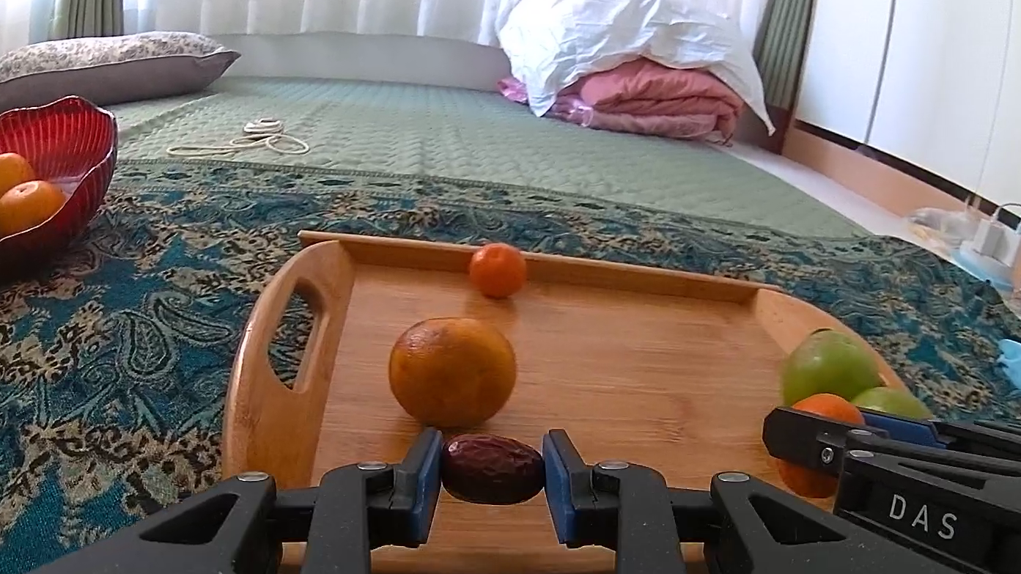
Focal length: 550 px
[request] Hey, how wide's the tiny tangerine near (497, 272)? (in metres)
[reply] 0.04 metres
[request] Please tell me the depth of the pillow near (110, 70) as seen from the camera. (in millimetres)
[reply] 897 millimetres
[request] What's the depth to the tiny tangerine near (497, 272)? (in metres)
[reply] 0.34 metres
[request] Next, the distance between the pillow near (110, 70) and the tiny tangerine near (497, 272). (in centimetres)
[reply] 113 centimetres
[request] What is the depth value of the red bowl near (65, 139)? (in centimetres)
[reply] 37 centimetres
